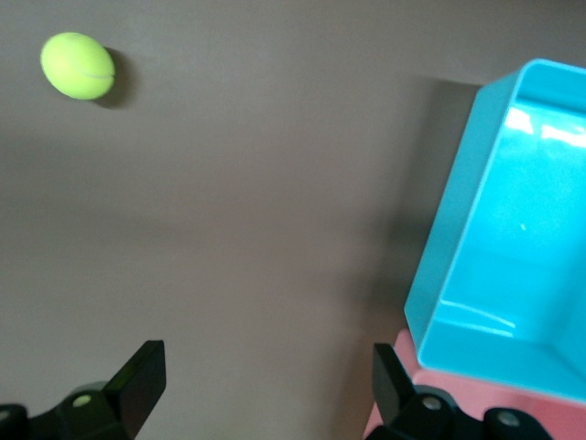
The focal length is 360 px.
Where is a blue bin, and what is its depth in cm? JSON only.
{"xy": [512, 258], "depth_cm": 45.7}
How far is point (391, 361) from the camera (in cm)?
12.9
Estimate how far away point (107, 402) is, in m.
0.109
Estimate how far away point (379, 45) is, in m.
0.395
